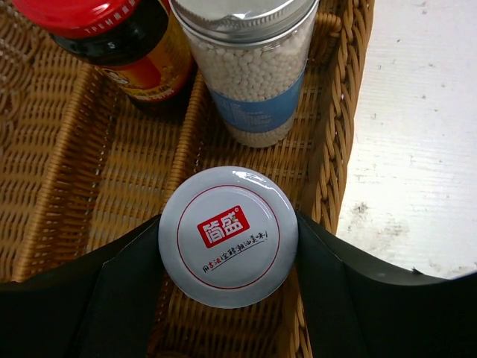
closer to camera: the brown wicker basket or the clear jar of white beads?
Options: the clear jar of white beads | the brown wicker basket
the clear jar of white beads
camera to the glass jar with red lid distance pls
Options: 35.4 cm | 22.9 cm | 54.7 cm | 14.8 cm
14.8 cm
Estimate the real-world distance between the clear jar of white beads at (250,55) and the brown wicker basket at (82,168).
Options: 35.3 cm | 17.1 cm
17.1 cm
